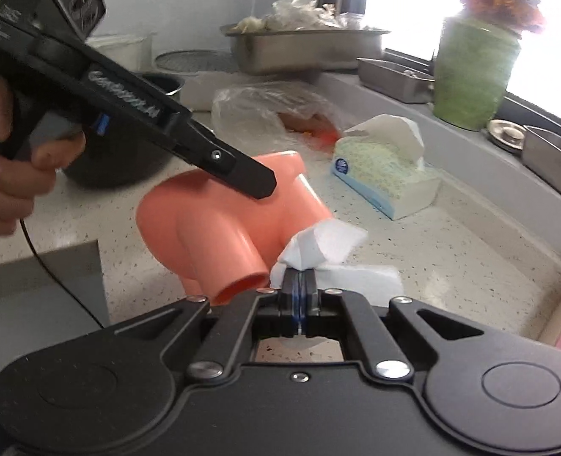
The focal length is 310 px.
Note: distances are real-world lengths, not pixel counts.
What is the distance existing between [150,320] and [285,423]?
1.89 inches

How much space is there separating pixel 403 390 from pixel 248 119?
482 mm

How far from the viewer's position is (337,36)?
1.670ft

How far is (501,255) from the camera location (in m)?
0.325

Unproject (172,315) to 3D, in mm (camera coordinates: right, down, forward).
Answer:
(-30, 24, 82)

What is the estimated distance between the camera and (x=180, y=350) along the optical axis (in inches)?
2.68

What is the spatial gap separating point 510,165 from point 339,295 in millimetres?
342

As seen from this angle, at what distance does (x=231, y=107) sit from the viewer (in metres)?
0.474

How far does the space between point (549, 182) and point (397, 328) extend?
0.347m

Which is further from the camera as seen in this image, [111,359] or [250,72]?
[250,72]

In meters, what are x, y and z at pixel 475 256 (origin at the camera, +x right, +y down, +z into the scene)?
(0.234, 0.038, 0.330)

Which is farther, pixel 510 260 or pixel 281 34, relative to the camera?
pixel 281 34

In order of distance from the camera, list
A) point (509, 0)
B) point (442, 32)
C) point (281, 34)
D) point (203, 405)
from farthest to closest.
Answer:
point (281, 34) → point (442, 32) → point (509, 0) → point (203, 405)

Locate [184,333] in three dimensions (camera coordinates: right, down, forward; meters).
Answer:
(-0.024, 0.026, 0.072)

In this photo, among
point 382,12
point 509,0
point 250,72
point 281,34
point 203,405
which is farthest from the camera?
point 382,12

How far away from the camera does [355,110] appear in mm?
518

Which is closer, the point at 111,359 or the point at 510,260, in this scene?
the point at 111,359

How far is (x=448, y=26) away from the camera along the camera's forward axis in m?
0.315

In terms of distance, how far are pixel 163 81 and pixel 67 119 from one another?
352 millimetres

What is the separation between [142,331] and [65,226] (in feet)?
1.076

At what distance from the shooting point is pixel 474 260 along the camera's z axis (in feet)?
1.061

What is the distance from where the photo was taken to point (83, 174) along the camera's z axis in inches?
13.77

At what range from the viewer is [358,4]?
2.170 ft
